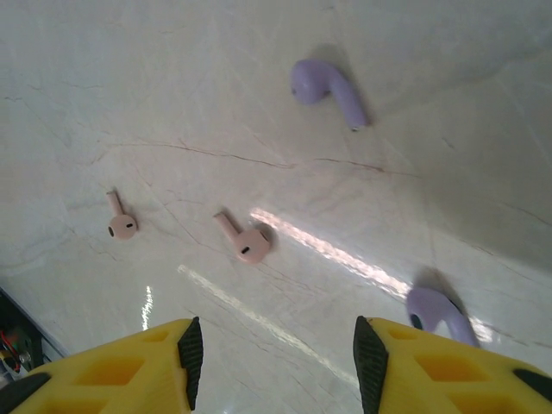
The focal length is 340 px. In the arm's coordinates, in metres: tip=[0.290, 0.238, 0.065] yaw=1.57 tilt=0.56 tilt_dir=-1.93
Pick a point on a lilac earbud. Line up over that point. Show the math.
Lilac earbud: at (328, 87)
Spot straight below the gripper: (345, 262)
Gap right in the image ≈ -0.007 m
Gap up in the image ≈ 0.067 m
Image right, in the arm's axes = (cos(yaw), sin(yaw)) = (cos(1.57), sin(1.57)) = (0.001, 1.000)
Image up, in the arm's axes = (-sin(yaw), cos(yaw)) = (-1.000, 0.001)
Move = gap right · image right + gap up · image up = -0.007 · (0.001, 1.000) + 0.067 · (-1.000, 0.001) = (-0.067, -0.007) m
Target = tip + move = (0.290, 0.238) + (-0.067, -0.007) = (0.223, 0.231) m
Length of the move = √((-0.067)² + (-0.007)²) = 0.067 m
Lined up already (within 0.02 m)? 0.067 ≥ 0.02, so no
